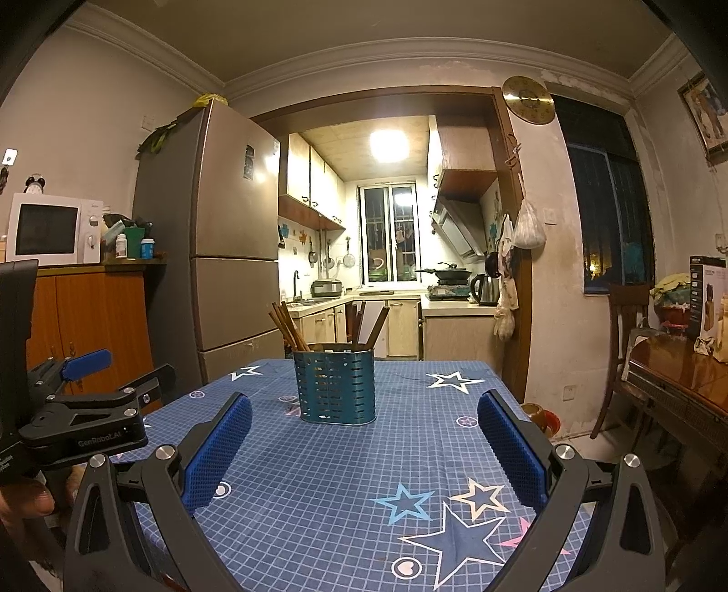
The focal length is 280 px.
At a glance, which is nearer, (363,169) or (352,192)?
(363,169)

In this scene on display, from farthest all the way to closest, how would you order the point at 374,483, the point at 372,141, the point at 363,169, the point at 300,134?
the point at 363,169 → the point at 372,141 → the point at 300,134 → the point at 374,483

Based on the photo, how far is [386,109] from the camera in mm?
1437

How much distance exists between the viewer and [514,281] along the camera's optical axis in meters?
1.354

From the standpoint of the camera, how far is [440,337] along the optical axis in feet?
5.396

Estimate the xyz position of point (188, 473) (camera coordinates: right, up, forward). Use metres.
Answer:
(-0.054, -0.051, 0.064)

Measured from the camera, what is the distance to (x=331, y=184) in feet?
9.703

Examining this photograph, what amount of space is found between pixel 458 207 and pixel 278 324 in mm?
2059

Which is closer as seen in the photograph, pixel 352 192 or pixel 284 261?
pixel 284 261

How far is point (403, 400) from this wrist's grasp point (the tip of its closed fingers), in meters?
0.480

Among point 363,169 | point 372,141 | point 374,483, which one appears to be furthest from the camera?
point 363,169

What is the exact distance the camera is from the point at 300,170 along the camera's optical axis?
2.140 meters

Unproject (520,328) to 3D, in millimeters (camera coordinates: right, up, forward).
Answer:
(841, -93, 1327)

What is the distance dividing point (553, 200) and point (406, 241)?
8.201 feet

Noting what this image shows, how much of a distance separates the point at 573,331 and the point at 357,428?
1393 mm

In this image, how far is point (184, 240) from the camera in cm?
88.1

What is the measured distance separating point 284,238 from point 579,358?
2706mm

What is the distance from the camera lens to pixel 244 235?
1.117 metres

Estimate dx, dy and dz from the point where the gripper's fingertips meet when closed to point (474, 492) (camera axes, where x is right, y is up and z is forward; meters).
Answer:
(0.135, -0.184, 0.139)

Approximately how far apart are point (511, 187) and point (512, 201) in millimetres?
78

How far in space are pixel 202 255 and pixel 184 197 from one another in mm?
264

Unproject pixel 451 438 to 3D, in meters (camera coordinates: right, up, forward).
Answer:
(0.144, -0.207, 0.407)

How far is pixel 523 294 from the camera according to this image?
1.289 metres

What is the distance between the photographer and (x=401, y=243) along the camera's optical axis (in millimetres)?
3620

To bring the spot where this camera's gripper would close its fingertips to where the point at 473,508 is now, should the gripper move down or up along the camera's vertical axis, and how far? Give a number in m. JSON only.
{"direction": "down", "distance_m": 0.188}

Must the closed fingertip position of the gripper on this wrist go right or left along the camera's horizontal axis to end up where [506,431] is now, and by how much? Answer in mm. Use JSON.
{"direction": "right", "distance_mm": 47}

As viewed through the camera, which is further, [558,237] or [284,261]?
[284,261]
